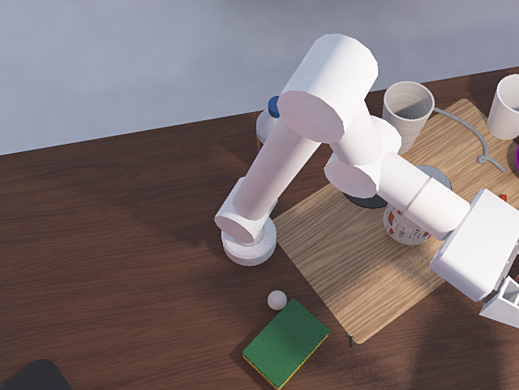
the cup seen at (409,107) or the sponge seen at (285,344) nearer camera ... The sponge.
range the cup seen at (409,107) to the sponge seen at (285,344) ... 424 millimeters.
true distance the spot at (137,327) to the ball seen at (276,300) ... 205 millimeters.
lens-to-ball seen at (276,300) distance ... 807 millimeters.
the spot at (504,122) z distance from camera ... 912 millimeters.
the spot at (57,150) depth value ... 970 millimeters.
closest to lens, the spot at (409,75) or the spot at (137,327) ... The spot at (137,327).
